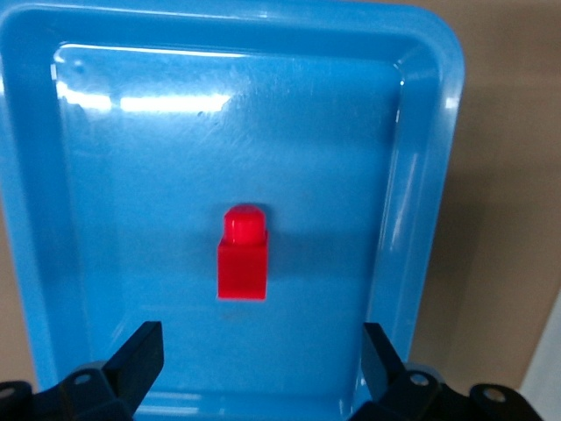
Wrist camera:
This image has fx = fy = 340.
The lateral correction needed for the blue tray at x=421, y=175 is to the right.
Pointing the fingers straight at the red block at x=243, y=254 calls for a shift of 15 mm left and 33 mm up.
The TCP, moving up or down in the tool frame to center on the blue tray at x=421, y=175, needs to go 82 mm up.
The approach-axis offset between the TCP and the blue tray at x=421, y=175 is 48 mm.
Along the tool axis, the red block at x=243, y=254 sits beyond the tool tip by 50 mm.
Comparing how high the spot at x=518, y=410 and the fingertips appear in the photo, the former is lower.
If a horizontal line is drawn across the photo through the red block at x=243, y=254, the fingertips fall below it.
